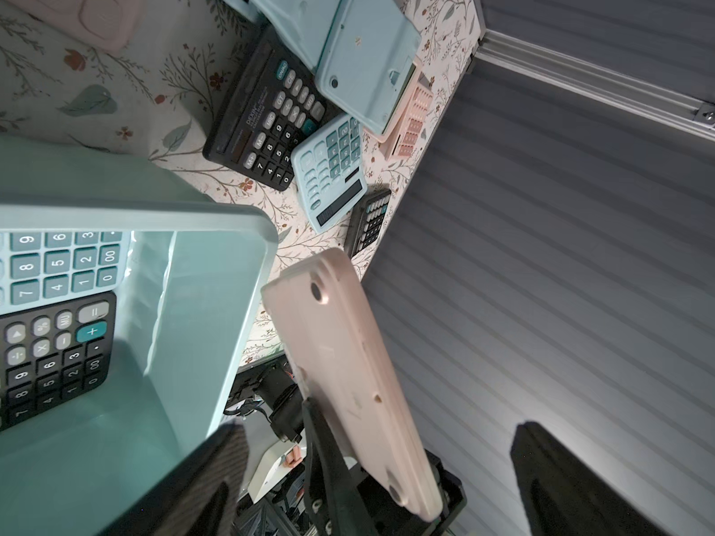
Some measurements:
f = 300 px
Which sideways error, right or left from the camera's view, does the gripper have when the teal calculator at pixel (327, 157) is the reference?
Right.
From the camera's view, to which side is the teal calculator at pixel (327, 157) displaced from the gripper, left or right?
Left.
